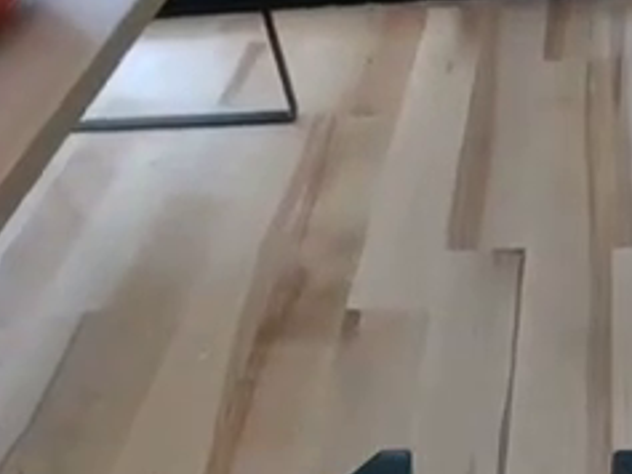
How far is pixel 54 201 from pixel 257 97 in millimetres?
150

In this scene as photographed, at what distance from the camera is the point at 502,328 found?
0.40 m

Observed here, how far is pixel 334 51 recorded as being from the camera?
642mm

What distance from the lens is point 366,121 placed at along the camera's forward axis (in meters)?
0.56

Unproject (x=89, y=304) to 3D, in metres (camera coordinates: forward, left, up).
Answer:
(0.487, 0.121, -0.038)

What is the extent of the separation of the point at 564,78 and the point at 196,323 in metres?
0.28

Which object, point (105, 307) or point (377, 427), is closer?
point (377, 427)

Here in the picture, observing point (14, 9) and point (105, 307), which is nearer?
point (14, 9)

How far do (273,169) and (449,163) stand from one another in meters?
0.11

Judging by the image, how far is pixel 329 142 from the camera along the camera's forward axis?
555 mm

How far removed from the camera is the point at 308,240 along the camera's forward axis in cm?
48.6

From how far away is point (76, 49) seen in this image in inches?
14.94

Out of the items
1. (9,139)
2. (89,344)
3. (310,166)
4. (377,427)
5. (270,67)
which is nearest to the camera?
(9,139)

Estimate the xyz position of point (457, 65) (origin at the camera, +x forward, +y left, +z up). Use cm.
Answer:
(59.2, -9.7, 11.5)

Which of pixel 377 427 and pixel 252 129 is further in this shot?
pixel 252 129

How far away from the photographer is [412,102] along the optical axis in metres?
0.57

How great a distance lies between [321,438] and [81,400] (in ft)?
0.42

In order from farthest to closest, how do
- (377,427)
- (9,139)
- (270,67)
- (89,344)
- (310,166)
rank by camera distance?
(270,67) > (310,166) > (89,344) > (377,427) > (9,139)

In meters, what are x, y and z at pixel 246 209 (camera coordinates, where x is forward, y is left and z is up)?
(0.522, 0.039, 0.015)

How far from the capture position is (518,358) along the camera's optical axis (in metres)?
0.39

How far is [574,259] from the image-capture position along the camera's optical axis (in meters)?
0.43

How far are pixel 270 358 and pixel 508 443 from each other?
0.13 meters

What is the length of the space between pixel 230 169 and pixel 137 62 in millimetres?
179
